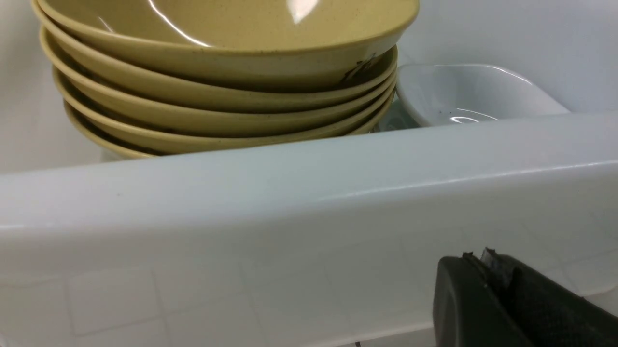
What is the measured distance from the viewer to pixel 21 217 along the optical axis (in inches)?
4.54

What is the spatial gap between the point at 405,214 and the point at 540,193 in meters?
0.046

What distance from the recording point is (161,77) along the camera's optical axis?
0.614ft

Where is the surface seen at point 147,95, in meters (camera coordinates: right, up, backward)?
(-0.075, 0.038, -0.199)

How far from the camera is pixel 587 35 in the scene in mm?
294

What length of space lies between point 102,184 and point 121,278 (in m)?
0.030

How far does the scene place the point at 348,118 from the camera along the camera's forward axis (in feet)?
0.743

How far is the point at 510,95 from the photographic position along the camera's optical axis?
33.2 centimetres

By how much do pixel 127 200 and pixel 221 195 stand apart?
1.01 inches

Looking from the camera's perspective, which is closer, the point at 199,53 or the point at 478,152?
the point at 478,152

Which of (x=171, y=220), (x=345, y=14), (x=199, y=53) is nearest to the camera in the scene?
(x=171, y=220)

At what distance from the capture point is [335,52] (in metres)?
0.197

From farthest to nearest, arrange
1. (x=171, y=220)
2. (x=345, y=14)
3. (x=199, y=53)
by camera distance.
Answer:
(x=345, y=14) → (x=199, y=53) → (x=171, y=220)

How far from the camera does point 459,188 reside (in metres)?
0.133

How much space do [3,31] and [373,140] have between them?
0.723ft

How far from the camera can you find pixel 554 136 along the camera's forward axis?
0.489ft

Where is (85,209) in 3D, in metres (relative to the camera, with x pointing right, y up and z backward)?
(-0.061, -0.008, -0.118)

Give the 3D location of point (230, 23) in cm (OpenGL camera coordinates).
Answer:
(-6.4, 12.3, -34.7)

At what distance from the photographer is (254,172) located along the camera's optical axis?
13.1cm

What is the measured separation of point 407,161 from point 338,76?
9.1cm

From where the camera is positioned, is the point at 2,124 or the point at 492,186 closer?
the point at 492,186

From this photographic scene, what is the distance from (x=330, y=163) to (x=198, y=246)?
46mm
